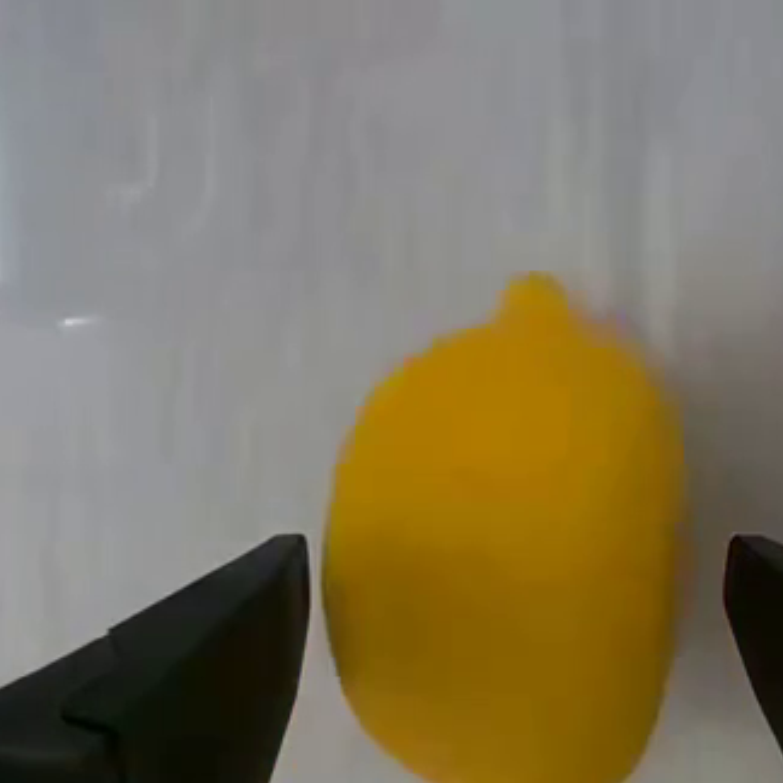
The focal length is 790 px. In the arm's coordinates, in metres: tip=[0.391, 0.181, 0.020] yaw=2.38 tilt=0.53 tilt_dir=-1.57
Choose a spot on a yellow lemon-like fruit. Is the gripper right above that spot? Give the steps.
Yellow lemon-like fruit: at (561, 602)
Where the gripper would land: (562, 564)
Error right in the picture ≈ 0.006 m
Error up in the picture ≈ -0.001 m
Picture right, in the arm's axes = (cos(yaw), sin(yaw)) = (cos(2.38), sin(2.38)) = (-0.724, 0.690)
Picture up, in the arm's axes = (-sin(yaw), cos(yaw)) = (-0.690, -0.724)
Move = error right × picture right + error up × picture up = 0.006 × (-0.724, 0.690) + (-0.001) × (-0.690, -0.724) = (-0.004, 0.005) m
Target = tip + move = (0.391, 0.181) + (-0.004, 0.005) = (0.387, 0.186) m
Distance to move = √((-0.004)² + 0.005²) = 0.006 m
Lined up (within 0.02 m)? 0.006 < 0.02, so yes
